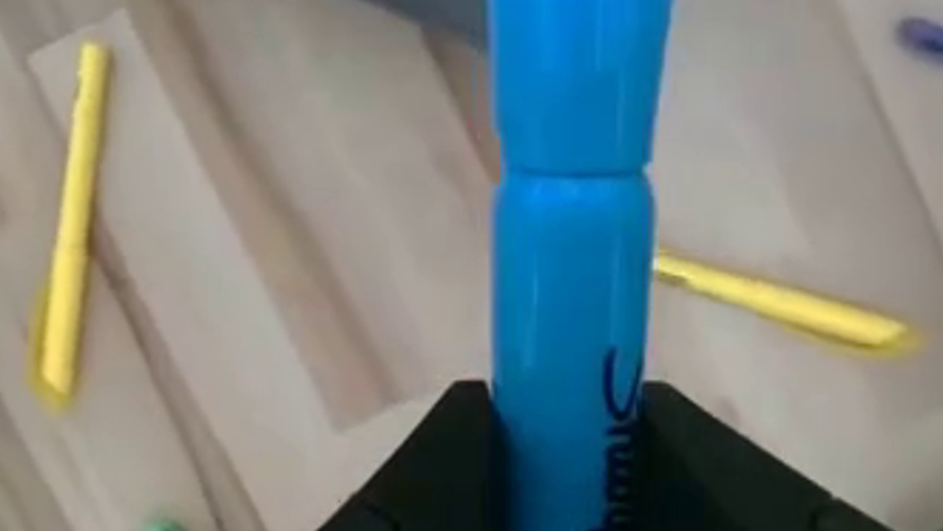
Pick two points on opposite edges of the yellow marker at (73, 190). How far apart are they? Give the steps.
Actual span ≈ 13.6 cm
Edges: (50, 404), (90, 42)
Apparent span = √((90 - 50)² + (404 - 42)²) = 364 px
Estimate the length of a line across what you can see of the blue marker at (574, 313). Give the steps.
Actual span ≈ 1.5 cm
Edges: (494, 313), (644, 314)
Apparent span = √((644 - 494)² + (314 - 313)²) = 150 px
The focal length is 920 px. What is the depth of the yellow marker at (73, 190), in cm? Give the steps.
Distance = focal length · actual span / apparent span = 920 · 13.6 / 364 = 34.4 cm
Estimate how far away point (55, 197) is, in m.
0.346
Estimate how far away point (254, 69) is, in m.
0.336
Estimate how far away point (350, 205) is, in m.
0.340
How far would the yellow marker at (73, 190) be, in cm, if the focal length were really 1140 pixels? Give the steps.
Distance = focal length · actual span / apparent span = 1140 · 13.6 / 364 = 42.6 cm
